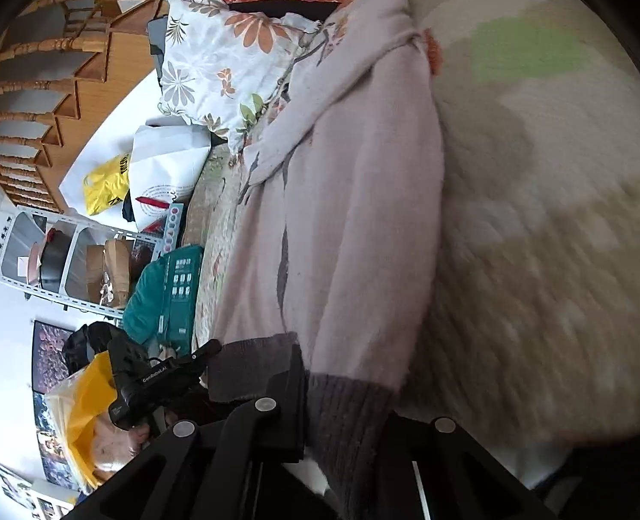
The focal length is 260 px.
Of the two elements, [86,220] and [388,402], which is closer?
[388,402]

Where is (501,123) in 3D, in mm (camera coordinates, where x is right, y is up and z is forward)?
(96, 75, 101)

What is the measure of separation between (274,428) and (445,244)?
0.113 m

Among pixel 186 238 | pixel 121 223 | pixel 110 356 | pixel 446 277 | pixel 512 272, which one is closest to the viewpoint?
pixel 512 272

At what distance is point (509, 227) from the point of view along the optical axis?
0.095m

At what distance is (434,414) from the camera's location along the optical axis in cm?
10.1

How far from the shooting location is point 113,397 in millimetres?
465

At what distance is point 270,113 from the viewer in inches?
20.38

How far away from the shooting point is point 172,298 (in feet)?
2.394

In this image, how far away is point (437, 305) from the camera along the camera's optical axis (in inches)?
4.65

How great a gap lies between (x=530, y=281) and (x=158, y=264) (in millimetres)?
1020

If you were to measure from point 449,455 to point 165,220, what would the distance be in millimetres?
1125

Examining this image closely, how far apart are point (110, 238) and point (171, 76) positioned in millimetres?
888

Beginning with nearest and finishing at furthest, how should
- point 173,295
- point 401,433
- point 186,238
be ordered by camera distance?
point 401,433 → point 173,295 → point 186,238

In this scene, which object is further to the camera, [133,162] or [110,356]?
[133,162]

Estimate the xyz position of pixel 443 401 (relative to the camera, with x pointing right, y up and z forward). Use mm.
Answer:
(59, -64, 100)

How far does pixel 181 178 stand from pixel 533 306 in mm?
1028

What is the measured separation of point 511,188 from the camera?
96 millimetres

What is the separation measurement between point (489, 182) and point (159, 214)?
1.059 m

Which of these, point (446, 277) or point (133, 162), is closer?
point (446, 277)

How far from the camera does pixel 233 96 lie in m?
0.536

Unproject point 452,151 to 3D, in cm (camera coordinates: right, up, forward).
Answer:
(7.6, 6.4, 12.9)

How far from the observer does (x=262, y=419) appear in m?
0.068
